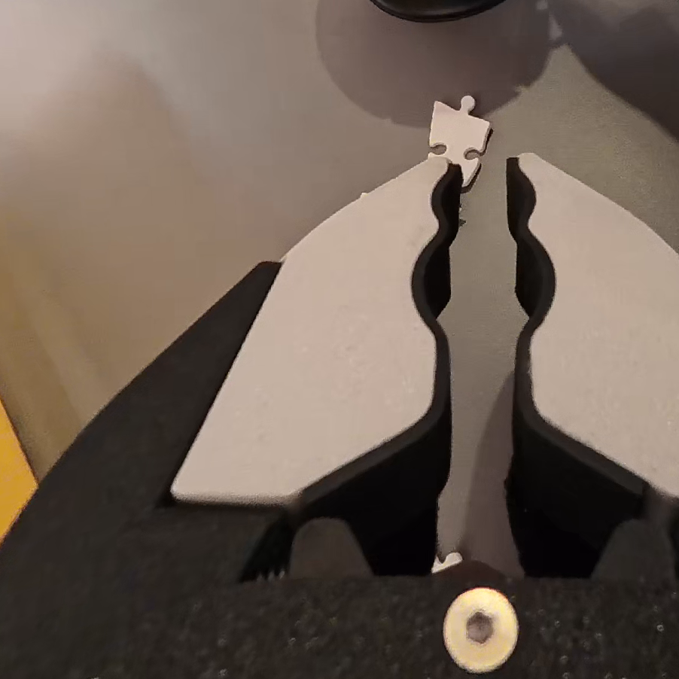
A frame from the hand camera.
Camera-to-point at (546, 446) range? I need it in cm.
6.9 cm
Looking at this photo, what's the depth of the point at (567, 301)? I need it in cm.
8.2 cm
What's the distance from my viewpoint to the point at (507, 327)? I need it in cm.
19.6 cm
i need the depth for the point at (406, 143)
I need it in cm.
23.0 cm
Where along the depth axis is the point at (187, 349), counting from the camera? I need it in cm.
8.9 cm
is the camera less than 10 cm away from the point at (268, 416)
True or false?
true
Estimate how far from the lens the point at (410, 278) is. I need it in cm.
9.2 cm
